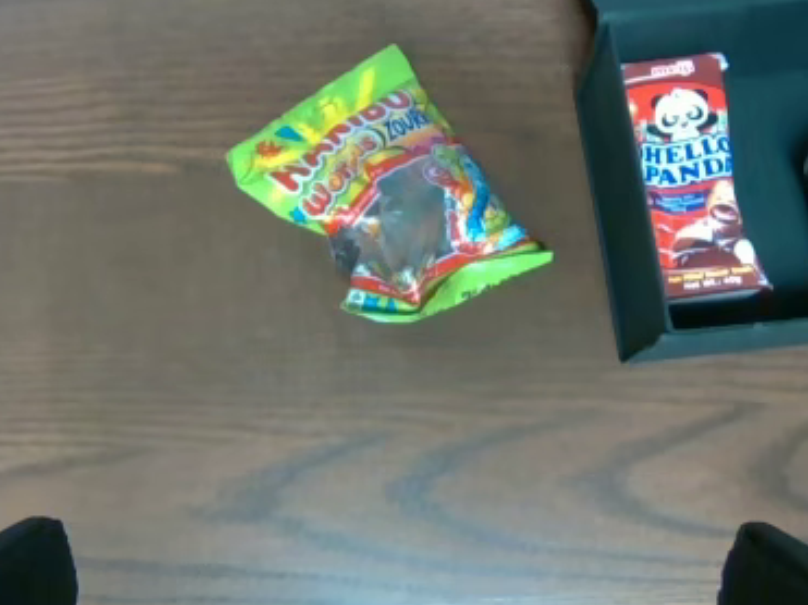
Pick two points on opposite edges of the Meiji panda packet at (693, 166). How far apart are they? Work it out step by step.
Physical span ~ 13.9 cm
Edges: (672, 59), (719, 296)
Apparent span = sqrt((719 - 672)**2 + (296 - 59)**2) = 242 px
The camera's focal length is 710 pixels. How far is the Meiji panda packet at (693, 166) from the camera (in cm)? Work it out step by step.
Distance = focal length * physical span / apparent span = 710 * 13.9 / 242 = 40.8 cm
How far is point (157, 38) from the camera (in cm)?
49.6
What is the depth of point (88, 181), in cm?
47.3
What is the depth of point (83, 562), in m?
0.42
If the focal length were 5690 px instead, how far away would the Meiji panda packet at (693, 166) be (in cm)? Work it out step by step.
Distance = focal length * physical span / apparent span = 5690 * 13.9 / 242 = 326.8 cm
